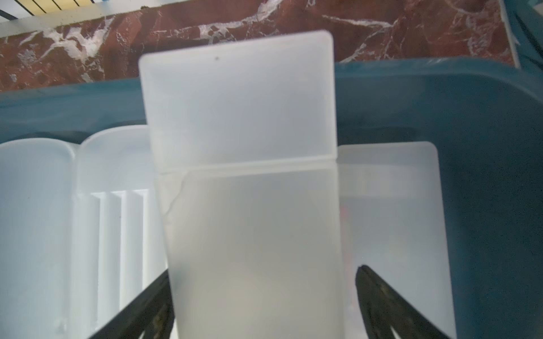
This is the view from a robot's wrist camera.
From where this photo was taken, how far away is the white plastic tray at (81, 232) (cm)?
11.7 cm.
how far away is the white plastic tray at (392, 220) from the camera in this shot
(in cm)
Estimated at 12.2 cm.
